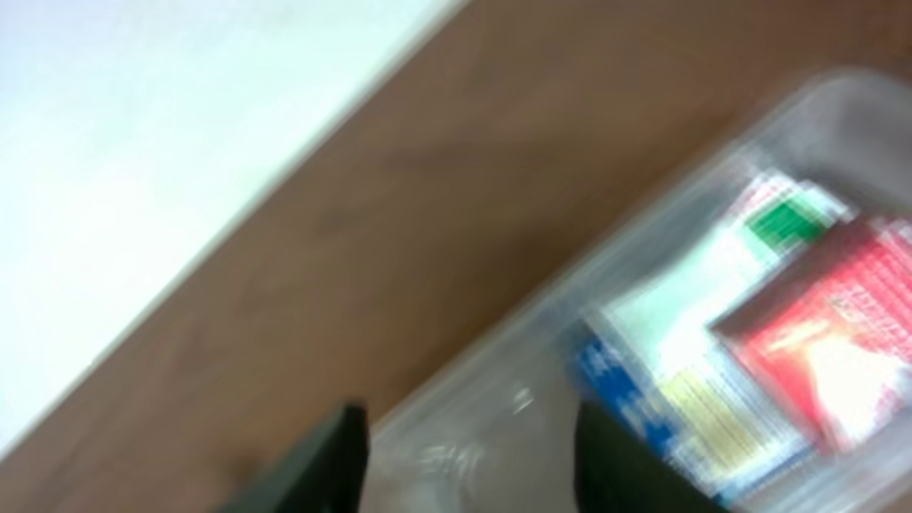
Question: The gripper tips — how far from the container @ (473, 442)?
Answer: 236 millimeters

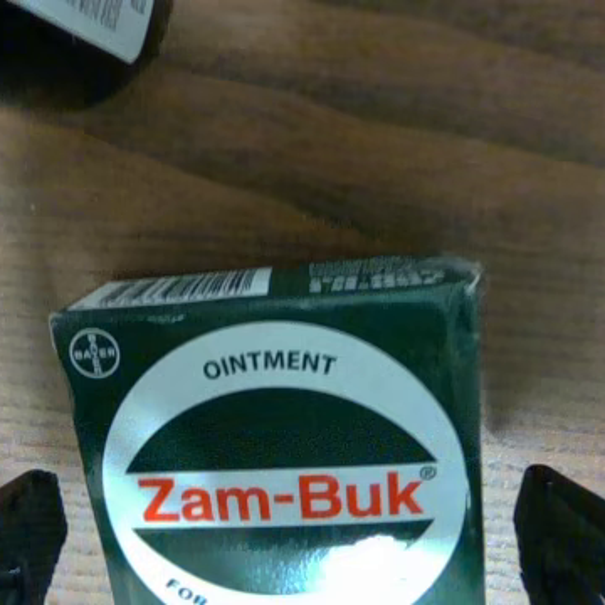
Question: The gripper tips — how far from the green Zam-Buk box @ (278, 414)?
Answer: 23 millimeters

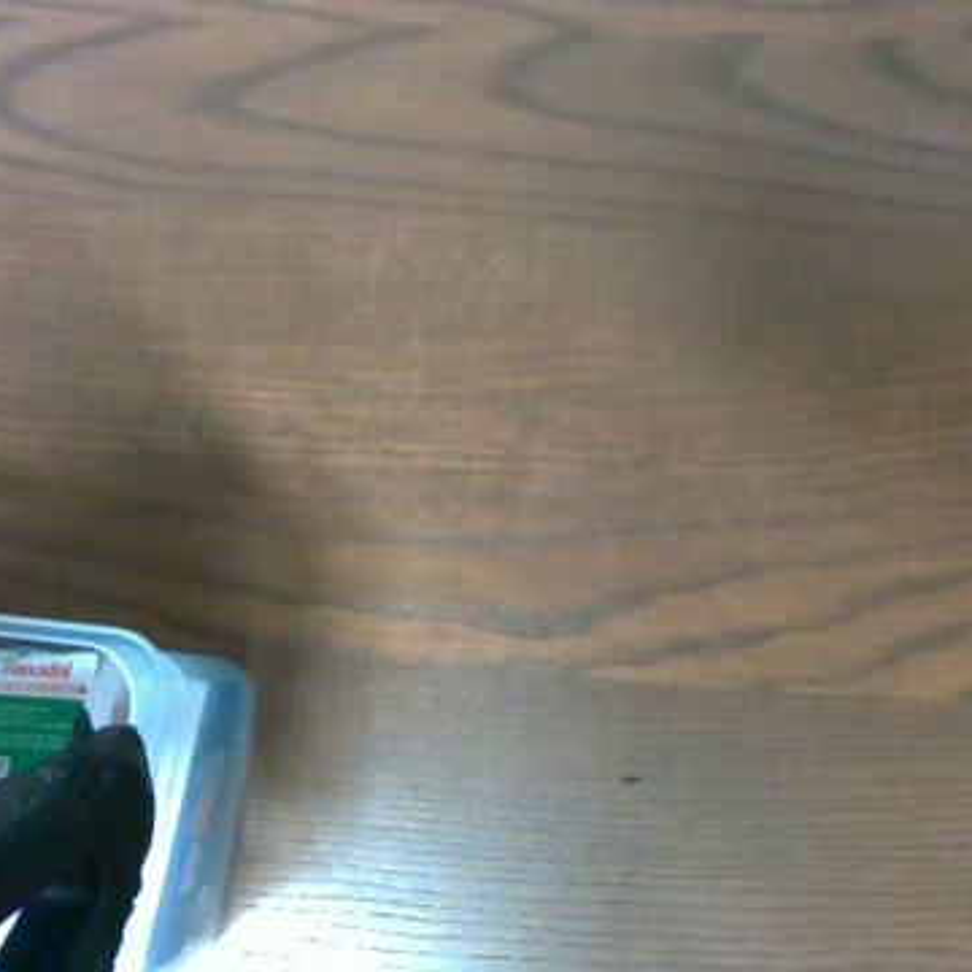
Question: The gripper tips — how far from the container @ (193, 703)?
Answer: 248 millimeters

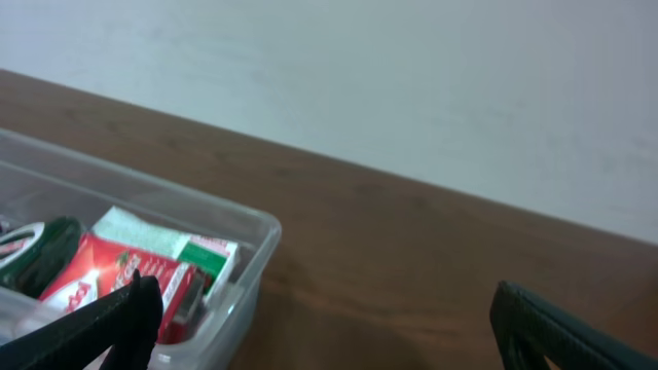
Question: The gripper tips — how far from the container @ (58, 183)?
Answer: 313 millimeters

